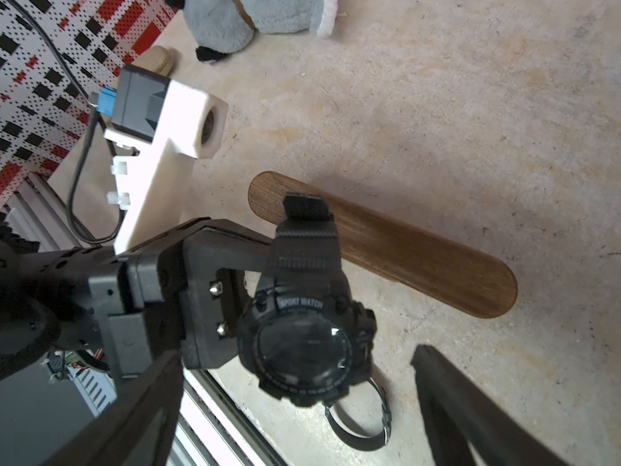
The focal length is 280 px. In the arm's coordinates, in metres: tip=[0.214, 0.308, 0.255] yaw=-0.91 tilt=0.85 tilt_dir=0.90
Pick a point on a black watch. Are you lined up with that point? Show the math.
Black watch: at (304, 342)
Spot straight below the gripper: (301, 369)
Gap right in the image ≈ 0.002 m
Gap up in the image ≈ 0.009 m
Image right, in the arm's axes = (cos(yaw), sin(yaw)) = (cos(-0.91), sin(-0.91)) = (0.614, -0.790)
Image up, in the arm's axes = (-sin(yaw), cos(yaw)) = (0.790, 0.614)
Move = gap right * image right + gap up * image up = 0.002 * (0.614, -0.790) + 0.009 * (0.790, 0.614) = (0.008, 0.004) m
New position = tip + move = (0.214, 0.308) + (0.008, 0.004) = (0.222, 0.312) m
Length of the move = sqrt(0.008^2 + 0.004^2) = 0.009 m
Lined up (within 0.02 m)? 0.009 < 0.02, so yes
